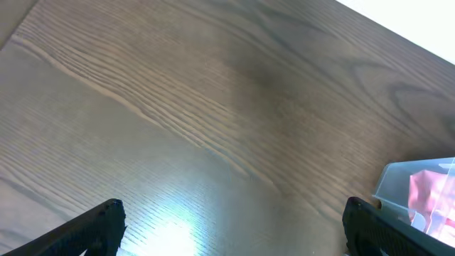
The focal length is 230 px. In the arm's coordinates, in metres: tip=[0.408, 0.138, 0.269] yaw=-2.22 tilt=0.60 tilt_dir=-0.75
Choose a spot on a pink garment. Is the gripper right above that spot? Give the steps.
Pink garment: at (431, 185)
Where the gripper would land: (215, 173)
Error right in the picture ≈ 0.301 m
Error up in the picture ≈ -0.010 m
Picture right, in the arm's axes = (cos(yaw), sin(yaw)) = (cos(-2.22), sin(-2.22)) = (-0.605, -0.797)
Picture up, in the arm's axes = (-sin(yaw), cos(yaw)) = (0.797, -0.605)
Move = error right * picture right + error up * picture up = 0.301 * (-0.605, -0.797) + (-0.010) * (0.797, -0.605) = (-0.190, -0.234) m
New position = tip + move = (0.408, 0.138) + (-0.190, -0.234) = (0.218, -0.096) m
Distance to move = sqrt((-0.190)^2 + (-0.234)^2) = 0.301 m
Lined up (within 0.02 m)? 0.301 >= 0.02, so no
